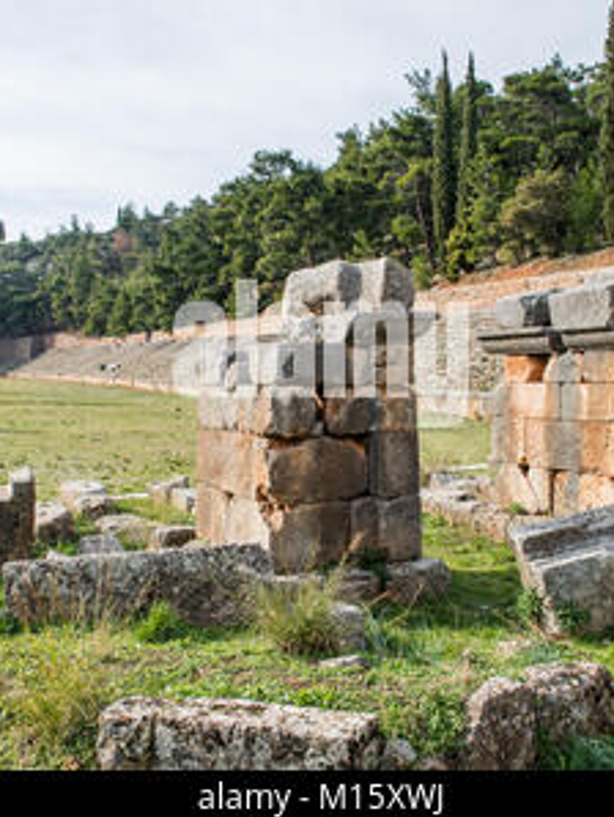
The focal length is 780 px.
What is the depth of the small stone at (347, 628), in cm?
462.1
